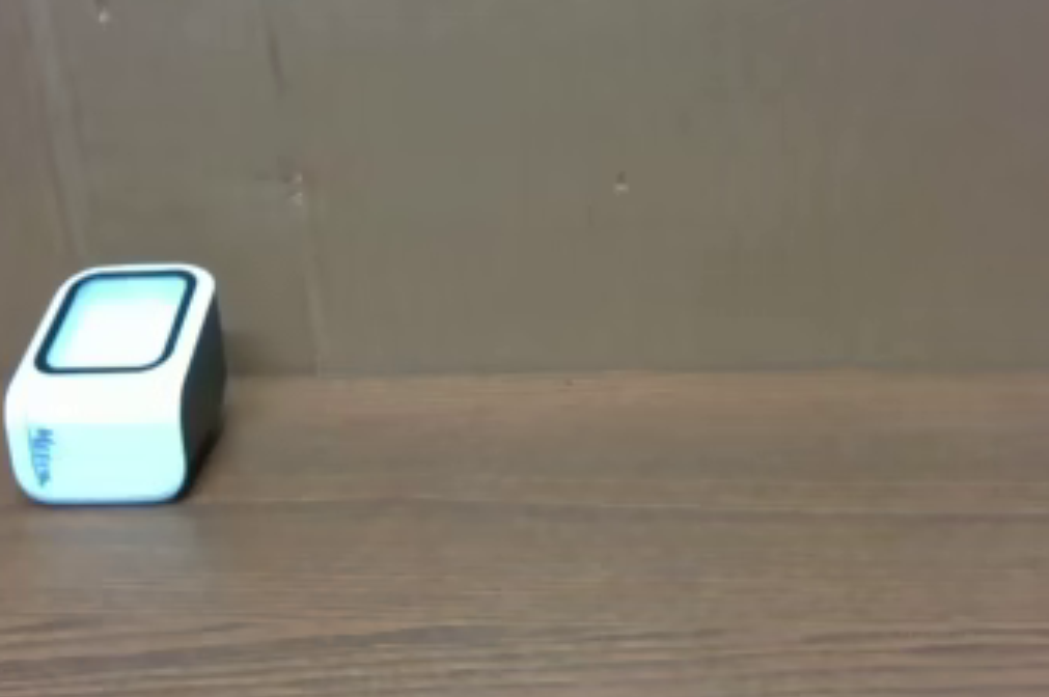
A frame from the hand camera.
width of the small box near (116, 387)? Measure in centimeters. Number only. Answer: 10.6
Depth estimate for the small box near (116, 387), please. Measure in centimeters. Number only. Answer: 49.7
